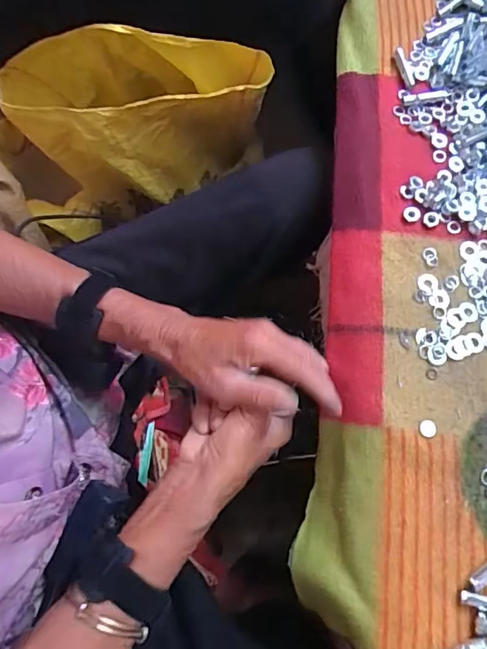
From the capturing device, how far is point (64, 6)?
22.48 inches

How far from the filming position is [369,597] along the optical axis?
0.371 meters

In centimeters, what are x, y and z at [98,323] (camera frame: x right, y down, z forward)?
(-11.7, -0.2, 40.1)

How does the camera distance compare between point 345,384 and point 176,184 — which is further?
point 176,184

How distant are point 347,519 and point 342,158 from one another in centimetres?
32.3

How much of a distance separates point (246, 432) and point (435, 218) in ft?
0.829

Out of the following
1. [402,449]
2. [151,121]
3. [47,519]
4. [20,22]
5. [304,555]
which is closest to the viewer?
[47,519]

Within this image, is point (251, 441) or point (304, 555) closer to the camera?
point (251, 441)

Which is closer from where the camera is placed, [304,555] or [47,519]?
[47,519]

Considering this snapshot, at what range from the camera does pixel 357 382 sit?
40.8 cm

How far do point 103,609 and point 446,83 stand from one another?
53.2cm

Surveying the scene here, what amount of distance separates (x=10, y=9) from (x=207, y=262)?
1.388 feet

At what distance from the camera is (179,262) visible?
1.669ft

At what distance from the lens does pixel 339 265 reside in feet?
1.461

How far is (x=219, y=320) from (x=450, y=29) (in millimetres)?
390

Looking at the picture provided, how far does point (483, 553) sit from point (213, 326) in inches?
10.49

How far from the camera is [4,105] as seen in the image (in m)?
0.547

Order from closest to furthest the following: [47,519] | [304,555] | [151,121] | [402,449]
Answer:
[47,519] → [402,449] → [304,555] → [151,121]

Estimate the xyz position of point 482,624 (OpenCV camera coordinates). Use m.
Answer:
(0.170, 0.212, 0.349)

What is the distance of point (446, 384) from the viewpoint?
1.289ft

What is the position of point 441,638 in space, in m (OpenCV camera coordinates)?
(0.142, 0.223, 0.354)

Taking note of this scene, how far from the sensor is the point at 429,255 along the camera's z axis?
0.418 meters

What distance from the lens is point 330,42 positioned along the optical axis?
0.569 meters
